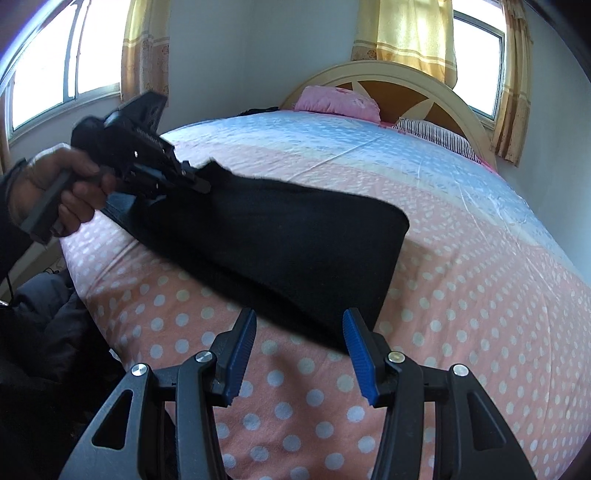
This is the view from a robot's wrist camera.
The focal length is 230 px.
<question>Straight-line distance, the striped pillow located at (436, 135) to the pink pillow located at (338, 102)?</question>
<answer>Around 68.6 centimetres.</answer>
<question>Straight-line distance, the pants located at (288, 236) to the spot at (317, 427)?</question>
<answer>Around 13.9 centimetres.</answer>
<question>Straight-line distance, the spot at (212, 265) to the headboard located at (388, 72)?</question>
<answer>Around 194.3 centimetres.</answer>
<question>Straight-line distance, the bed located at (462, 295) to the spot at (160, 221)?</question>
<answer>Around 29.3 centimetres.</answer>
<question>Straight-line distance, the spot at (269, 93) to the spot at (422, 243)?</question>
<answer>Around 226.3 centimetres.</answer>
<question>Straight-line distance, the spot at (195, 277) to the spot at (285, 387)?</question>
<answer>Around 10.9 centimetres.</answer>
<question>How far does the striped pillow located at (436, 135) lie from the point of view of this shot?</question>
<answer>113.6 centimetres from the camera.</answer>
